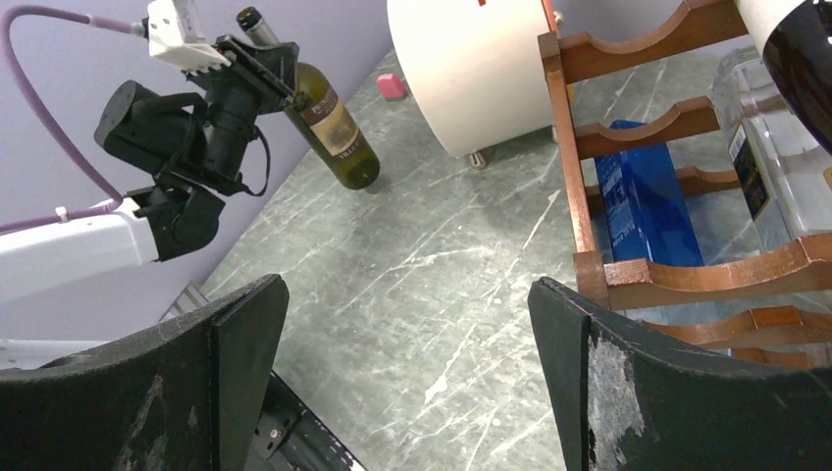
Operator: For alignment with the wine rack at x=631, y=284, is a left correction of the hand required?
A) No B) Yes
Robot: A
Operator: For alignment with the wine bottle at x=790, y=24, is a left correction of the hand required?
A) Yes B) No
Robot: B
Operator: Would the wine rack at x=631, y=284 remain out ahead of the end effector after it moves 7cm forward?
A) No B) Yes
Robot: A
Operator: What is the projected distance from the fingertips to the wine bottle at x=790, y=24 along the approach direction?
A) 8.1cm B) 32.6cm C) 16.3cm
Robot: C
